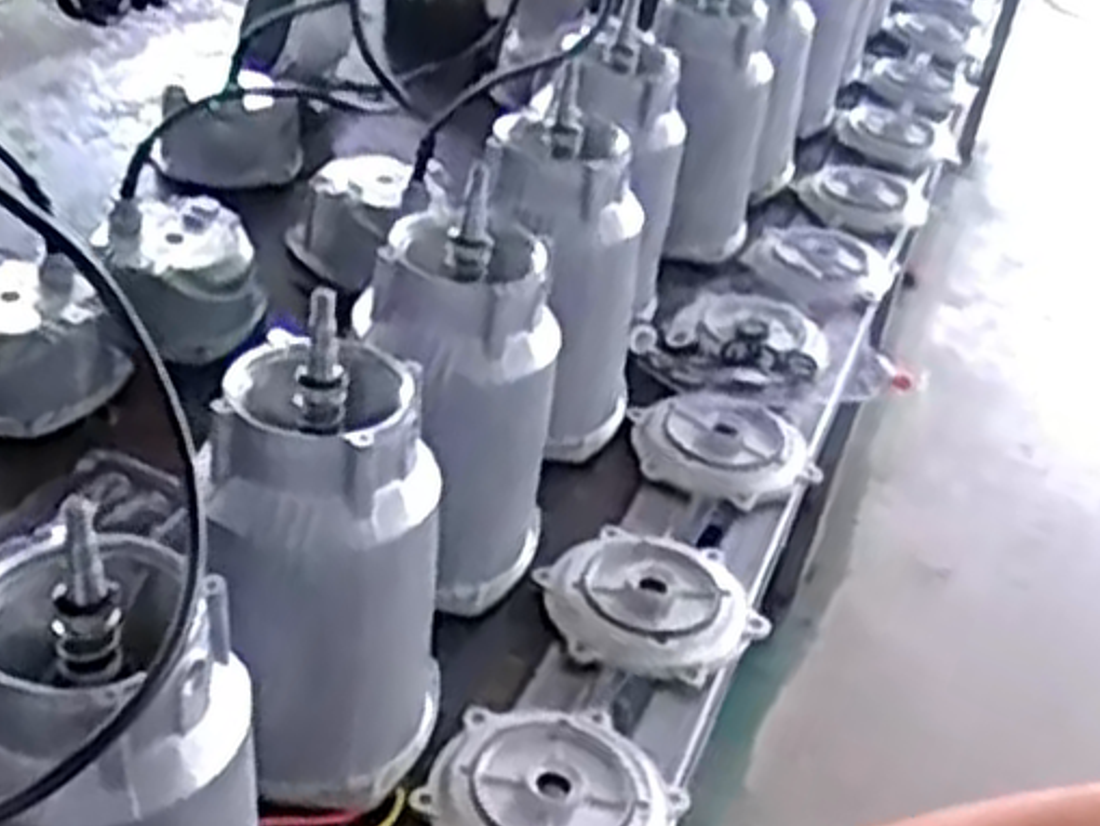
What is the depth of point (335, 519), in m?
0.686
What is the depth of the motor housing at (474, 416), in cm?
88.7
